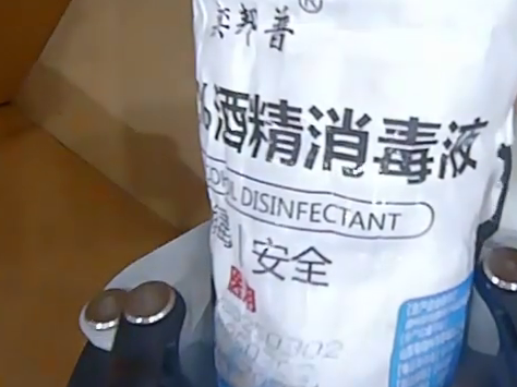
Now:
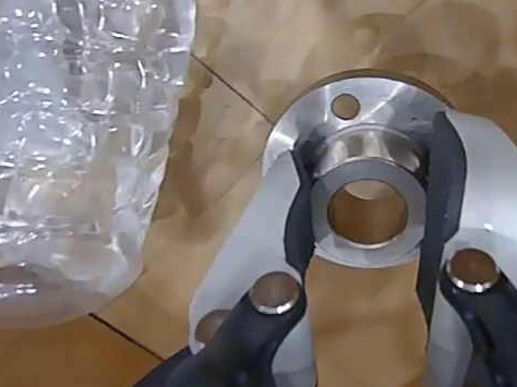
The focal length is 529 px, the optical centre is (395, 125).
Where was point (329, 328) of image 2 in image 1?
out of view
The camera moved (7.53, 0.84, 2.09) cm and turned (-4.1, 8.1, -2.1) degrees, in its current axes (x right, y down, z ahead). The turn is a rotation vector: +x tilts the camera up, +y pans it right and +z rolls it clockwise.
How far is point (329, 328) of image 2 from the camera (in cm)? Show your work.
In image 1: out of view, so can't triangulate
Estimated depth ≈ 22.0 cm
